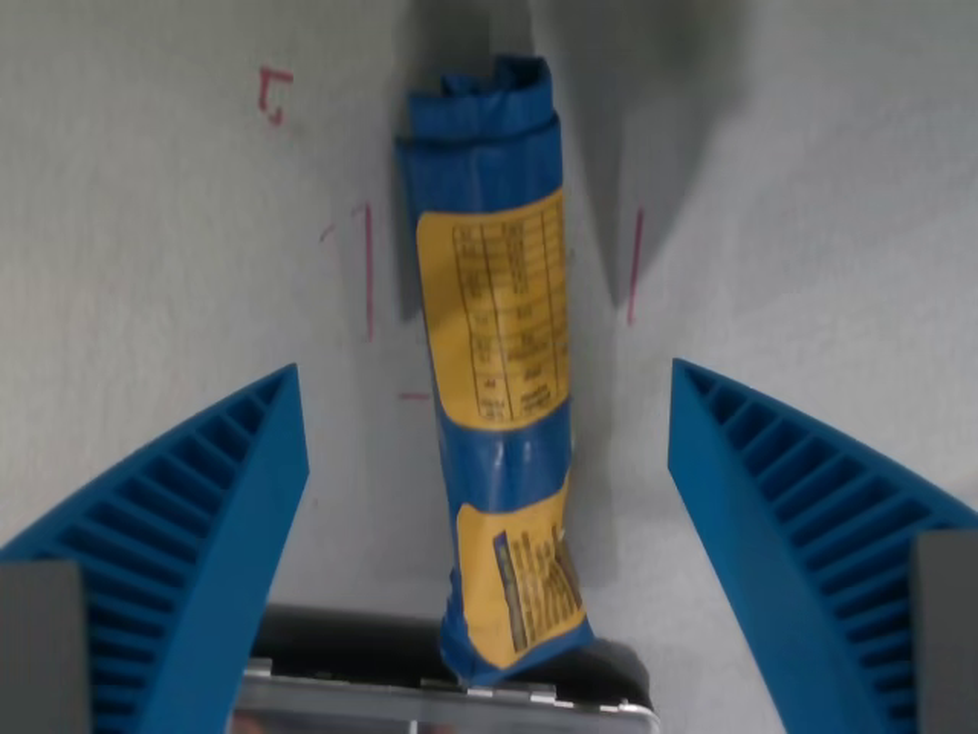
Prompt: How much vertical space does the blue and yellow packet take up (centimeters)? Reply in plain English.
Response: Its top is 3.8 cm up.

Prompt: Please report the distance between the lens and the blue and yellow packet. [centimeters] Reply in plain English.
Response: It's roughly 17.4 cm from the lens.

